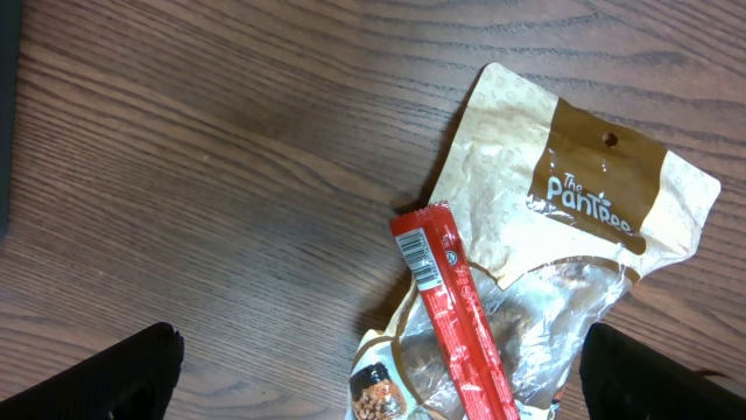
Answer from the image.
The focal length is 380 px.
Operator: What's the fingertip-to-target distance if the target is the red stick pack seen at (426, 232)?
Robot: The straight-line distance between the gripper tips and the red stick pack seen at (426, 232) is 11.2 cm.
Operator: Tell me how much farther the gripper must advance to line up with the brown header seen at (597, 170).
Robot: The fingertips would come level with the brown header seen at (597, 170) after a forward move of 11.2 cm.
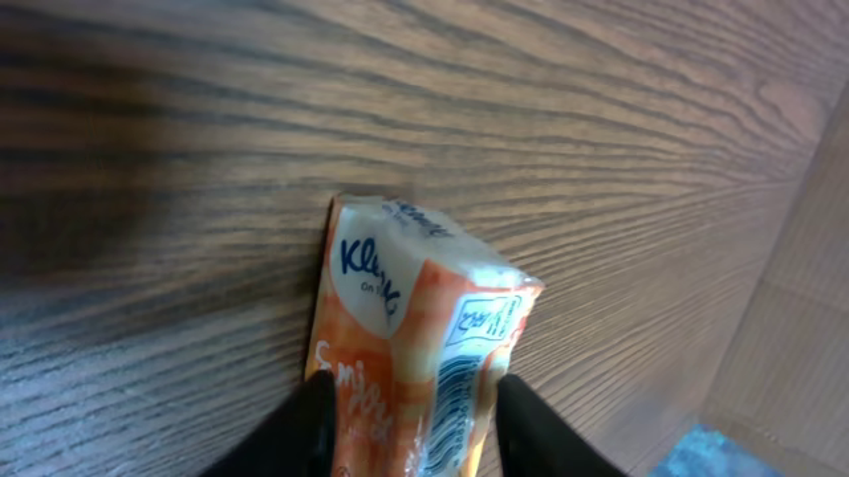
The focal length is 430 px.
Operator: What's the fingertip-to-target distance if the target is the beige snack pouch seen at (422, 306)?
Robot: The straight-line distance between the gripper tips and the beige snack pouch seen at (422, 306) is 2.6 cm.
